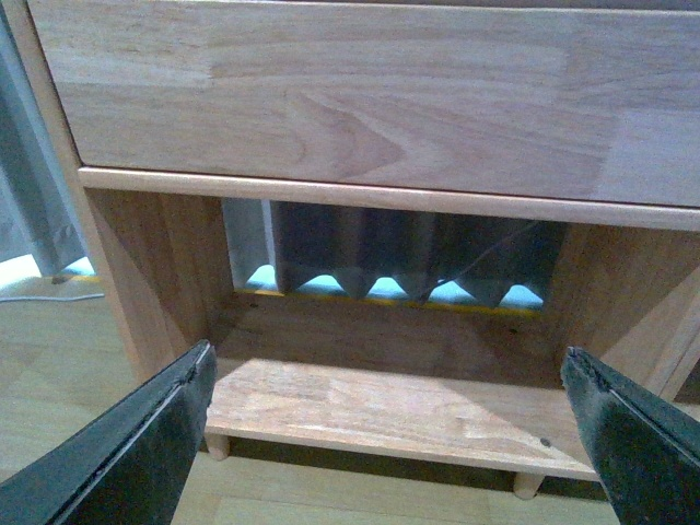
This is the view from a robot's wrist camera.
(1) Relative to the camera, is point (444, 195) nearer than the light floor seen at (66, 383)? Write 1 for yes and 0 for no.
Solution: 1
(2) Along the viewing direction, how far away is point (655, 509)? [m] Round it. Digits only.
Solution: 0.08
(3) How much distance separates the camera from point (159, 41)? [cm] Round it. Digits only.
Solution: 31
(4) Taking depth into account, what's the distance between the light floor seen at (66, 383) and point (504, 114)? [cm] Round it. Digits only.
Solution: 87
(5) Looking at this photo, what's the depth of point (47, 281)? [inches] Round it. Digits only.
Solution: 42
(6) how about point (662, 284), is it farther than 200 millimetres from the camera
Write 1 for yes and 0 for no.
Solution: 1
